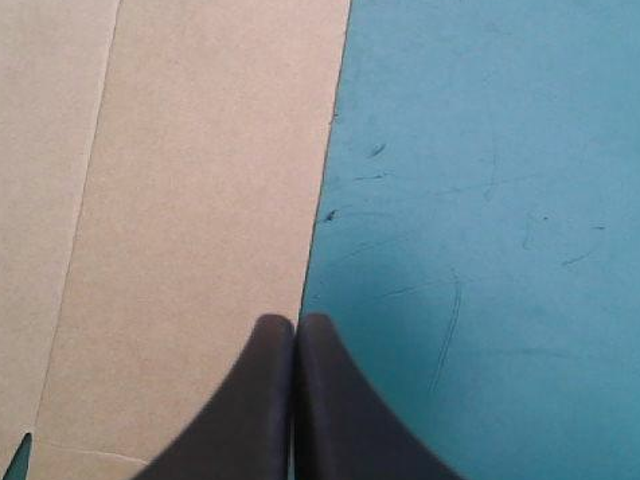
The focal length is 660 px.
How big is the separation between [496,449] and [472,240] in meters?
0.078

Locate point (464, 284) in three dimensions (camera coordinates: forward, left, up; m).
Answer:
(0.263, -0.056, -0.017)

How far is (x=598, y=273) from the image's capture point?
10.25 inches

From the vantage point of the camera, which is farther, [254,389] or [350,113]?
[350,113]

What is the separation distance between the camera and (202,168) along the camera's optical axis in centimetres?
27.0

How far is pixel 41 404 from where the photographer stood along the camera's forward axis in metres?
0.269

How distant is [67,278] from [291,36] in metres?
0.136

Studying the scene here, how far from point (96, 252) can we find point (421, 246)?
0.132 metres

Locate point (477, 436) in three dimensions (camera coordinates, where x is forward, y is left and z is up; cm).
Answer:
(26.0, -5.9, -7.3)

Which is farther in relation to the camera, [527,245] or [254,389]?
[527,245]

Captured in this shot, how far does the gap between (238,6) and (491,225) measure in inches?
5.39

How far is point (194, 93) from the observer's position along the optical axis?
0.272m

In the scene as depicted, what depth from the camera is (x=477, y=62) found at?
266mm

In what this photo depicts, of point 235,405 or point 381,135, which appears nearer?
point 235,405

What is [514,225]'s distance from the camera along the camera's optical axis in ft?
0.861

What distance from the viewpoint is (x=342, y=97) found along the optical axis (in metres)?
0.268

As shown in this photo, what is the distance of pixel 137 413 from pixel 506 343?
0.146 m

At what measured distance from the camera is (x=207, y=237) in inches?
10.57

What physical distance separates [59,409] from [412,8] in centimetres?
21.5

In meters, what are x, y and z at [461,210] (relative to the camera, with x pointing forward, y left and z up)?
(0.264, -0.055, 0.012)

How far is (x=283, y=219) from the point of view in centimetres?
26.7
